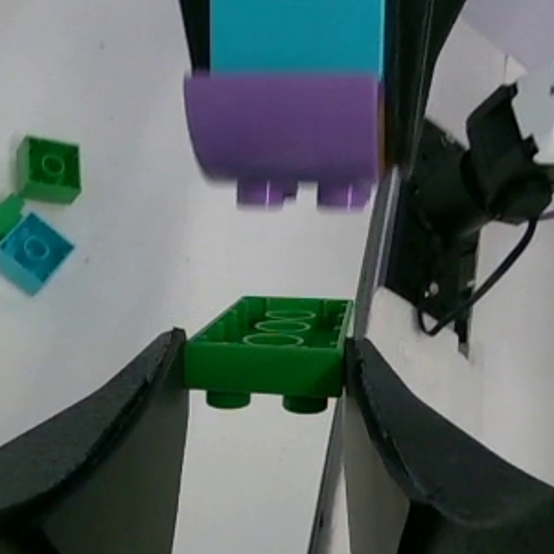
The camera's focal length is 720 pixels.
Suppose the blue lego located at (32, 251) stays put and the purple brick located at (278, 131) gets nudged toward it. Seen from the camera, does the purple brick located at (278, 131) slide right or left? Answer: left
If a robot mixed up left and right and fetched what it thought was the right one of the blue lego located at (32, 251) and the purple brick located at (278, 131) in this image, which would it bring, the purple brick located at (278, 131) or the blue lego located at (32, 251)? Answer: the blue lego
Sorting objects by depth in ascending order, with depth measured from the camera, which comes first, the blue lego located at (32, 251) or the purple brick located at (278, 131)? Answer: the purple brick
Someone ordered these by distance from the lens, farthest first: the blue lego located at (32, 251), then the purple brick located at (278, 131). Is that correct or wrong? Answer: correct
